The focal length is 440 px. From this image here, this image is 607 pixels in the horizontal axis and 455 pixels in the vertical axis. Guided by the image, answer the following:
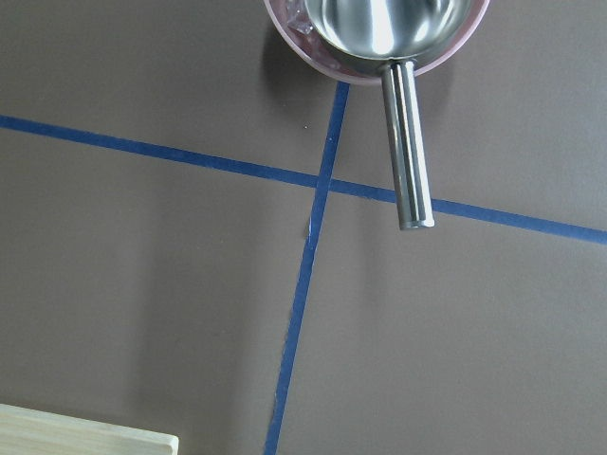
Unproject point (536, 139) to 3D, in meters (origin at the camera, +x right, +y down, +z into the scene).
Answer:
(0.182, -0.068, 0.345)

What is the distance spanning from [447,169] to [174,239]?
227 mm

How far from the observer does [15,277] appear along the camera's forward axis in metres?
0.363

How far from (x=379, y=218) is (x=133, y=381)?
24.4cm

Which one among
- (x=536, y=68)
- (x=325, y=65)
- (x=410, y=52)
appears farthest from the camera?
(x=536, y=68)

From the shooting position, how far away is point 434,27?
255 mm

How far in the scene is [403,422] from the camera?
0.360m

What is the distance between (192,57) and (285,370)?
26.4 cm

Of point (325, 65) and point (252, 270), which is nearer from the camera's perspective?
point (325, 65)

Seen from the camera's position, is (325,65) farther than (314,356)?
No

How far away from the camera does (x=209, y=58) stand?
34.9cm

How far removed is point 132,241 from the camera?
14.11 inches

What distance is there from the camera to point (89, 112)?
1.162 ft

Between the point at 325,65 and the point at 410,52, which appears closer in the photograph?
the point at 410,52

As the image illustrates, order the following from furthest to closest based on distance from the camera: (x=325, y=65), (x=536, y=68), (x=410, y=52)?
1. (x=536, y=68)
2. (x=325, y=65)
3. (x=410, y=52)

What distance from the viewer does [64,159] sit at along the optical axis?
35.7 centimetres

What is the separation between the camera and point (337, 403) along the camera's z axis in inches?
14.19

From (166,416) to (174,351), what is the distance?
0.184ft

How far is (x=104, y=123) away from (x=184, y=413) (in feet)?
0.811

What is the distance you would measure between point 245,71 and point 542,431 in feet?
1.243

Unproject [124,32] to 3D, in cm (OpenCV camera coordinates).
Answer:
(-14.4, -15.5, 35.0)

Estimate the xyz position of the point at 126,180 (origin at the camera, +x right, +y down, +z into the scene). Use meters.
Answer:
(-0.145, -0.037, 0.356)

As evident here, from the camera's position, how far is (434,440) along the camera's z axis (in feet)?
1.180
